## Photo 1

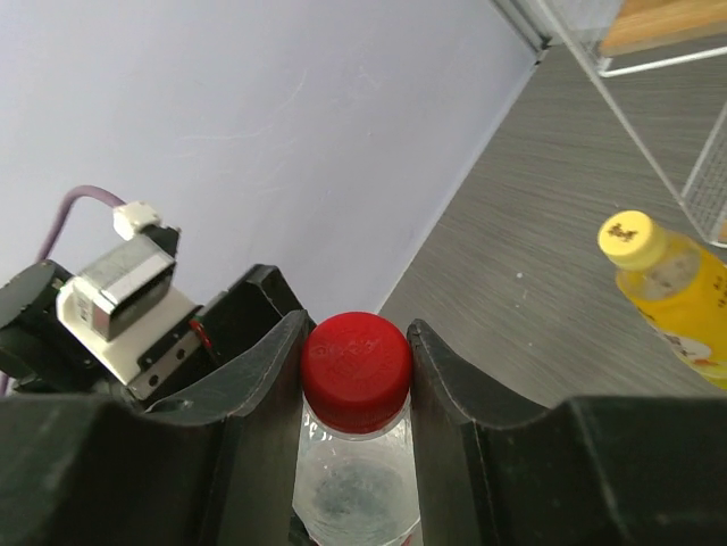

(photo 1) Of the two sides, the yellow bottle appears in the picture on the right.
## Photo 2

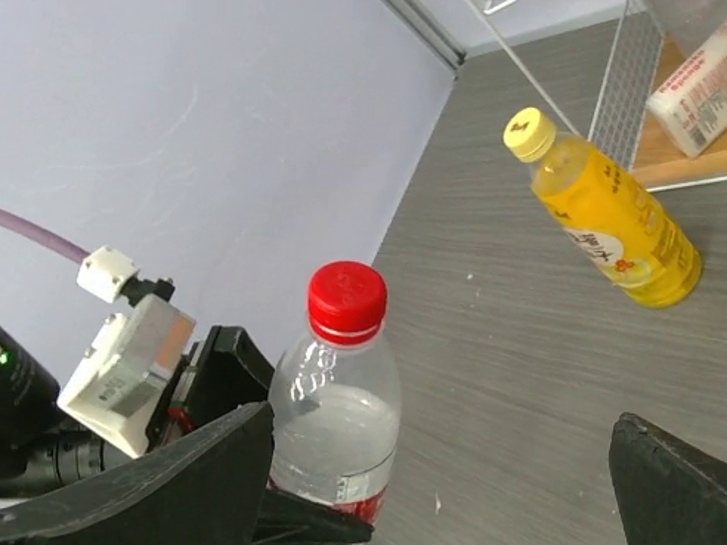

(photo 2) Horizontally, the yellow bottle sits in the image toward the right.
